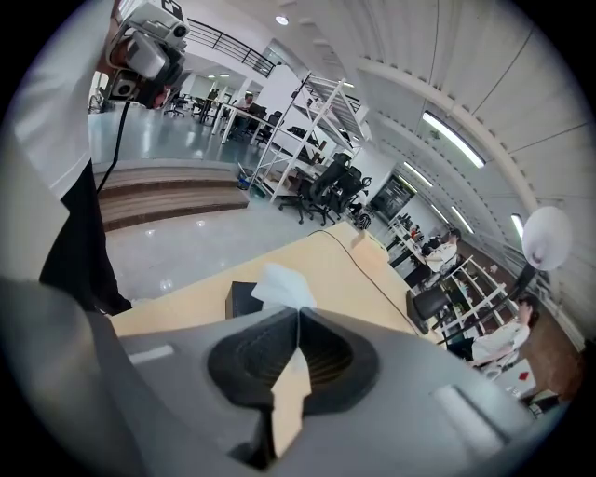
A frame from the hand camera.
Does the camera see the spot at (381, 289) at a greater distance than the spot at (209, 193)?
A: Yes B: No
B
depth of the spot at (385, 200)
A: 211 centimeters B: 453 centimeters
B
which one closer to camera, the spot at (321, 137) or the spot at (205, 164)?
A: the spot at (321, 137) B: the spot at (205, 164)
B
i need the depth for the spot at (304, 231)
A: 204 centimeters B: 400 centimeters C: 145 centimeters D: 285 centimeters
A
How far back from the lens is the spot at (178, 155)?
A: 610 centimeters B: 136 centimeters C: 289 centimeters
B
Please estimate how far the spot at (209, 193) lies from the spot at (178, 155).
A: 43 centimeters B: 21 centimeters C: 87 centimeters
C
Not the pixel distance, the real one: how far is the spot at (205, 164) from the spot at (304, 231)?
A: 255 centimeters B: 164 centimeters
B
